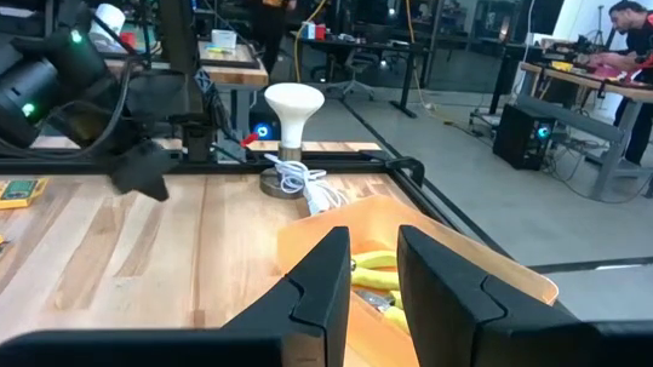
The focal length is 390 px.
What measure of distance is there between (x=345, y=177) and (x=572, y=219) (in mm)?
2365

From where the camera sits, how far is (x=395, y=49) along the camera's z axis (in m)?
4.26

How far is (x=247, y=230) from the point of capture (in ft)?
1.83

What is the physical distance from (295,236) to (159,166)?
16.9 cm

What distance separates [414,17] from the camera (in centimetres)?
442.9

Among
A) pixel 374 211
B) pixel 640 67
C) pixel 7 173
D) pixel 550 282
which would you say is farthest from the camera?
pixel 640 67

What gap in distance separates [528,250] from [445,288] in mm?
2358

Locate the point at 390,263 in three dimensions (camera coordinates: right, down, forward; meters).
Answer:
(0.082, 0.101, 0.499)

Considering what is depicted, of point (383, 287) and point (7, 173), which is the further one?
point (7, 173)

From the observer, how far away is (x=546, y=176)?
3.16 m

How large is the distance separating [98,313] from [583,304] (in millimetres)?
1993

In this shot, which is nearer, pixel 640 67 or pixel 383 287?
pixel 383 287

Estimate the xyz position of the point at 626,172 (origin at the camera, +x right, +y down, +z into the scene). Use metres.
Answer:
(2.280, -0.082, 2.874)

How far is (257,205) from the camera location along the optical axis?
0.62 metres

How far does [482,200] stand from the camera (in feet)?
8.65

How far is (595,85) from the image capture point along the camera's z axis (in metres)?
2.73

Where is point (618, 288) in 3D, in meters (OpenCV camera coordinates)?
(1.450, 0.524, 1.889)

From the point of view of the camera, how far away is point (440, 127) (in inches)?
162.22

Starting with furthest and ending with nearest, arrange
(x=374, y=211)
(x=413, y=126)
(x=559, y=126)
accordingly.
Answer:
1. (x=413, y=126)
2. (x=559, y=126)
3. (x=374, y=211)

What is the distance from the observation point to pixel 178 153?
2.356ft

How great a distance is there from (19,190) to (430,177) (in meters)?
2.63

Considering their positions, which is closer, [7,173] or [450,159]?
[7,173]

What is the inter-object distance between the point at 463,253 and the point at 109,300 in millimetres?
399
